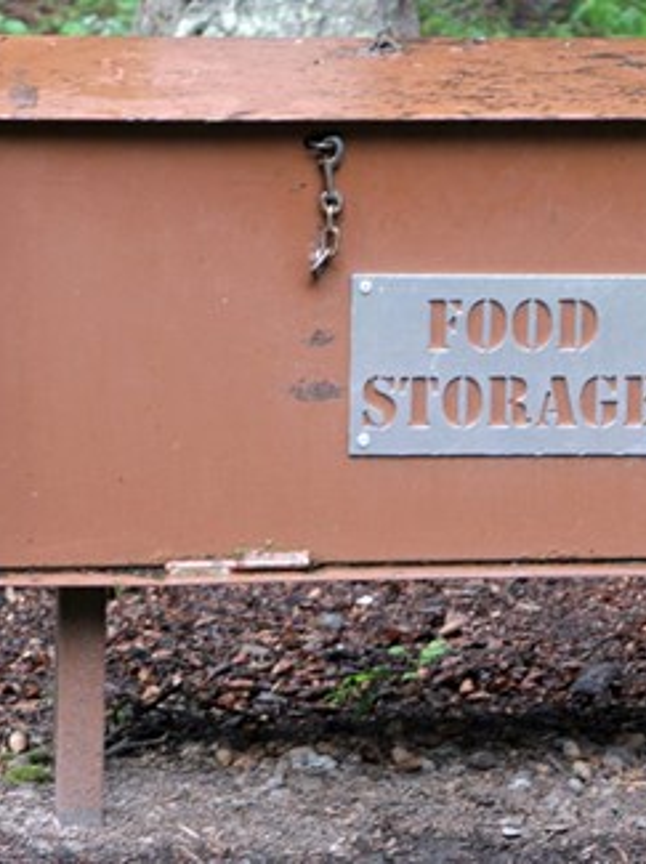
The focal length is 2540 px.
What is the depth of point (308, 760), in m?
4.566
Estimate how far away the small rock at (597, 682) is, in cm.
505.1
